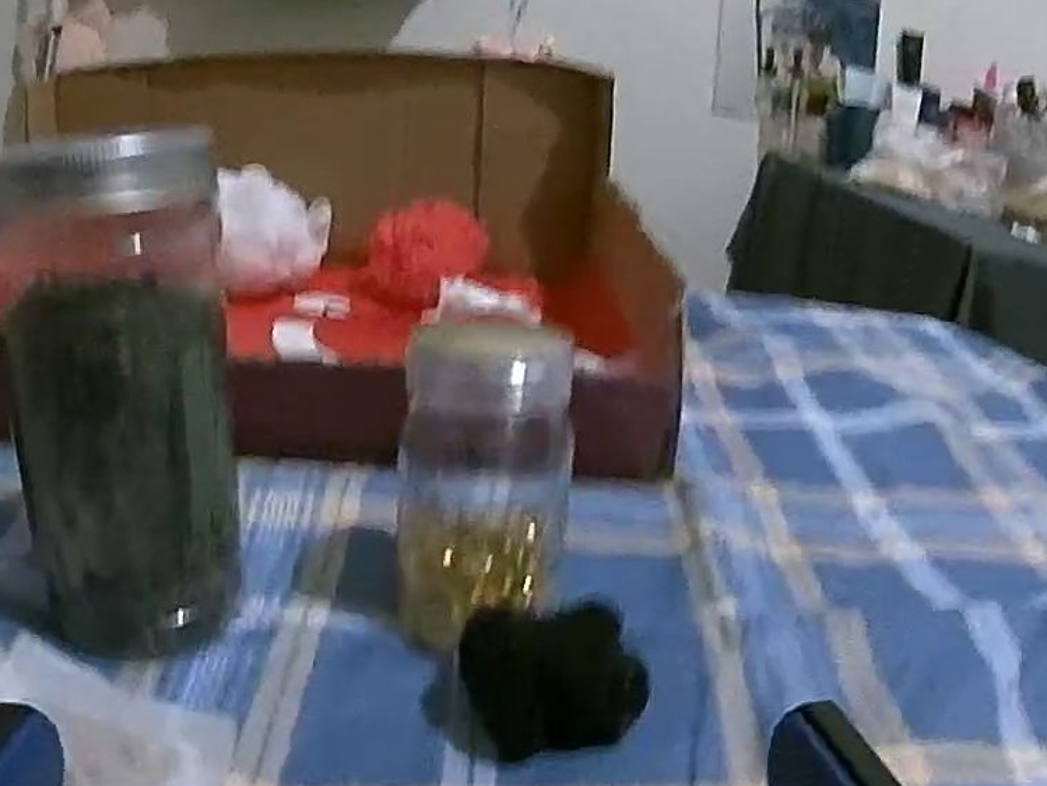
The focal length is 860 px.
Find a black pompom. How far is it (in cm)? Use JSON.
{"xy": [551, 677], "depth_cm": 17.8}
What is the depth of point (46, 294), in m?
0.168
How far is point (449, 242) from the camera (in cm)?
46.3
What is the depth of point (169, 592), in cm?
20.6
